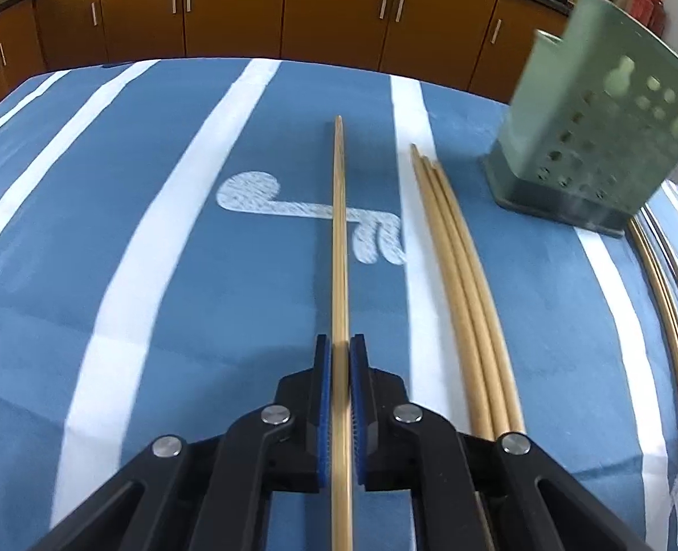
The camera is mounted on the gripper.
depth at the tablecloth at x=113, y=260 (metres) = 0.14
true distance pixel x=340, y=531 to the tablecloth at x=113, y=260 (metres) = 0.15
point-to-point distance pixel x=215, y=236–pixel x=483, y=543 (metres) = 0.15
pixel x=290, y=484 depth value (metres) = 0.07
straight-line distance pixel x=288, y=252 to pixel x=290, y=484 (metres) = 0.11
